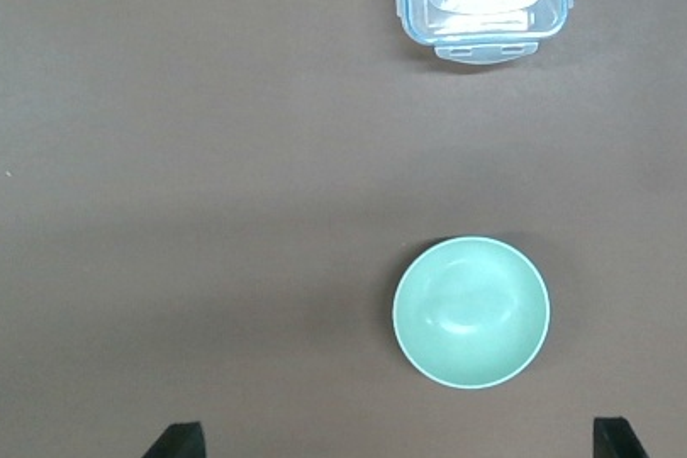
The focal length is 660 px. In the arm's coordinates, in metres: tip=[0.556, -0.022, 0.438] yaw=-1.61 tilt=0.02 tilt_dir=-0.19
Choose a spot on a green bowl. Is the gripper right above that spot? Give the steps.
Green bowl: pixel (470, 299)
Spot straight below the gripper: (426, 211)
Error right in the image ~ 0.039 m
Error up in the image ~ -0.082 m
Image right, in the arm's axes = (cos(yaw), sin(yaw)) = (cos(-1.61), sin(-1.61)) = (-0.039, -0.999)
Image up, in the arm's axes = (-sin(yaw), cos(yaw)) = (0.999, -0.039)
Move = error right * image right + error up * image up = 0.039 * (-0.039, -0.999) + (-0.082) * (0.999, -0.039) = (-0.083, -0.036) m
New position = tip + move = (0.556, -0.022) + (-0.083, -0.036) = (0.473, -0.058) m
Length of the move = sqrt((-0.083)**2 + (-0.036)**2) = 0.090 m
Lined up (within 0.02 m)? 0.090 >= 0.02, so no
